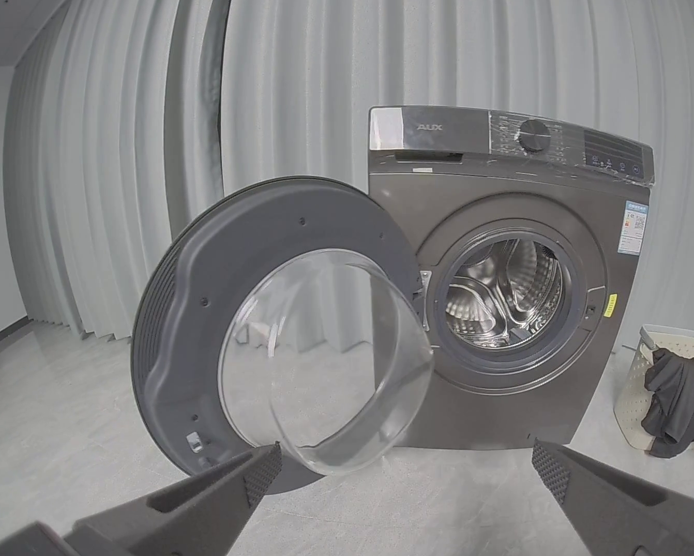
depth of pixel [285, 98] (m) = 0.96
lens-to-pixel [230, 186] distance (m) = 1.08
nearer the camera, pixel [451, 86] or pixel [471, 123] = pixel [471, 123]
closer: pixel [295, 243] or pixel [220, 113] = pixel [295, 243]
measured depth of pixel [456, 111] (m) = 0.41
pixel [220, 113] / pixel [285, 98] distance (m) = 0.30
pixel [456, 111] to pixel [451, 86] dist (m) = 0.62
